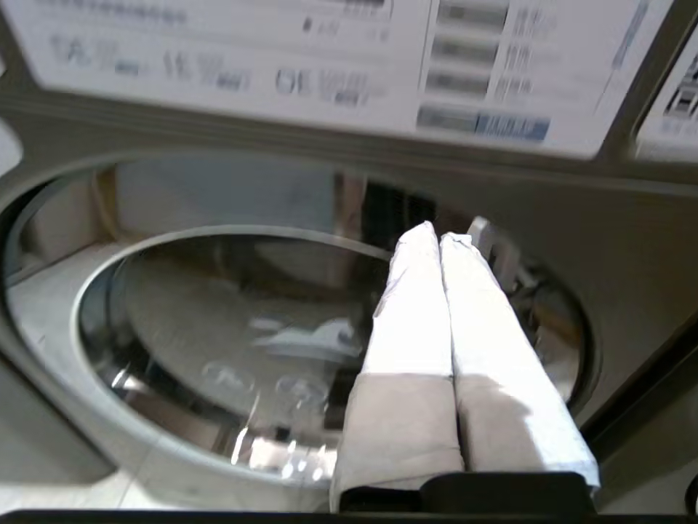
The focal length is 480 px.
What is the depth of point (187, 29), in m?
0.22
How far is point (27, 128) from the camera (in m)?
0.27
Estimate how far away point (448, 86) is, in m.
0.23
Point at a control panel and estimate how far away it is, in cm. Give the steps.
Location: (293, 65)
Opposite edges: (35, 79), (630, 79)
Size in the image = 630 - 35 = 595 px
Real size: about 30.0 cm
Depth = focal length * real size / size in the image = 480 * 30.0 / 595 = 24.2 cm
